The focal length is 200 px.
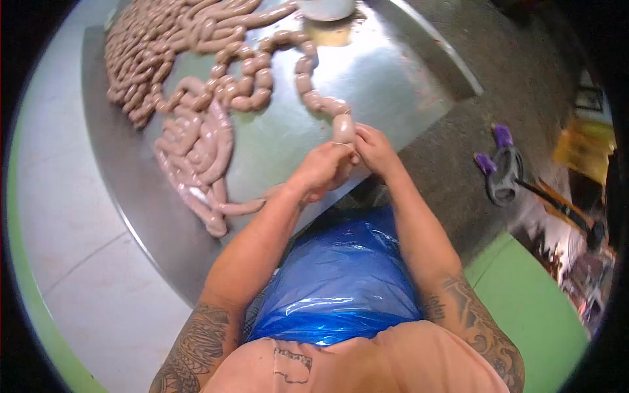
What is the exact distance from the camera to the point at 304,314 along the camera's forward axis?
231mm

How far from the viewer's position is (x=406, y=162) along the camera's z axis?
1217 mm

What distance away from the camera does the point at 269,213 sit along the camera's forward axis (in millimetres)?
298

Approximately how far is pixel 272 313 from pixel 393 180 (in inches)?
11.56

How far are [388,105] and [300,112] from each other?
0.214 meters

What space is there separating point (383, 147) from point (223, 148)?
41.4 cm

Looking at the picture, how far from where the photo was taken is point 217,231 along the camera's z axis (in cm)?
59.1

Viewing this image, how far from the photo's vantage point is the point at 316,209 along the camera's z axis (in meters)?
0.541

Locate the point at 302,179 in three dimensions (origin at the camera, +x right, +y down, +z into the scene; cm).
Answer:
(-1.9, -3.2, 30.1)

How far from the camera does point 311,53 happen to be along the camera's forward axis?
37.3 cm

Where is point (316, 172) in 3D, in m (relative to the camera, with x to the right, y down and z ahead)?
(0.002, -0.042, 0.299)

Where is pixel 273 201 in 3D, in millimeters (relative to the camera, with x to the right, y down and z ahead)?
(-63, 1, 301)

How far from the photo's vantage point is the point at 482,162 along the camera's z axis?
1.038 meters

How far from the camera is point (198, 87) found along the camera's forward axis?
0.454m

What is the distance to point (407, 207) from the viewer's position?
34.2 centimetres
